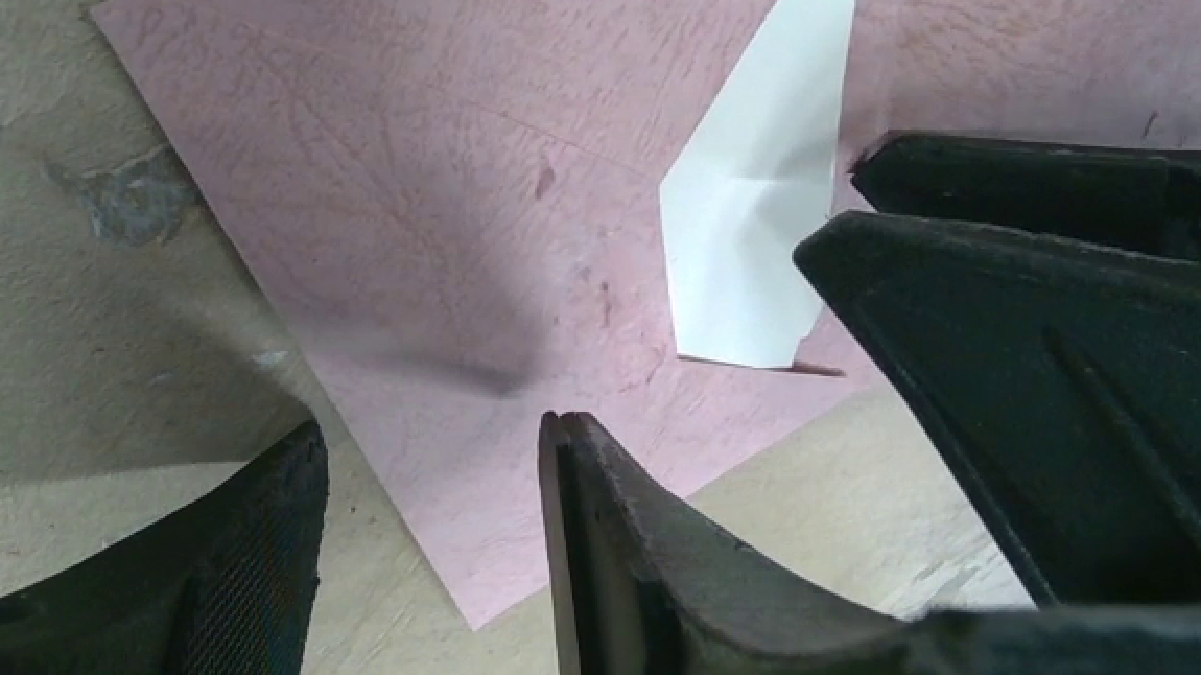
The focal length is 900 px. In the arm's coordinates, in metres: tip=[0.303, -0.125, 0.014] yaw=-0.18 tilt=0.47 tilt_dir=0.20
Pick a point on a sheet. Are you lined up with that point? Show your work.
Sheet: pixel (427, 72)
Where the gripper would land: (429, 395)
Offset right in the picture ≈ 0.001 m
Offset up in the picture ≈ 0.060 m
Picture right, in the arm's axes = (cos(yaw), sin(yaw)) = (cos(-0.18), sin(-0.18)) = (0.984, -0.179)
Picture up, in the arm's axes = (-sin(yaw), cos(yaw)) = (0.179, 0.984)
Move = offset right × picture right + offset up × picture up = 0.001 × (0.984, -0.179) + 0.060 × (0.179, 0.984) = (0.012, 0.059) m
Target = tip + move = (0.303, -0.125) + (0.012, 0.059) = (0.315, -0.066) m
Distance to move = √(0.012² + 0.059²) = 0.060 m
Lined up (within 0.02 m)? 0.060 ≥ 0.02, so no
